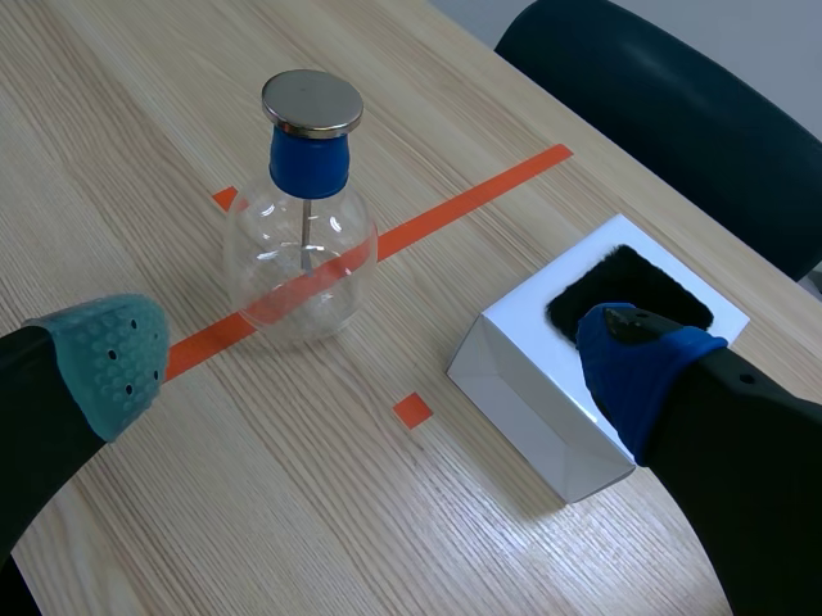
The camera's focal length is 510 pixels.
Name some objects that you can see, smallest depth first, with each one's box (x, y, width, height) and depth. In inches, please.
- clear glass jar: [223, 175, 153, 168], 11.2 in
- white box: [447, 216, 302, 287], 11.3 in
- dark green chair: [496, 0, 326, 280], 21.6 in

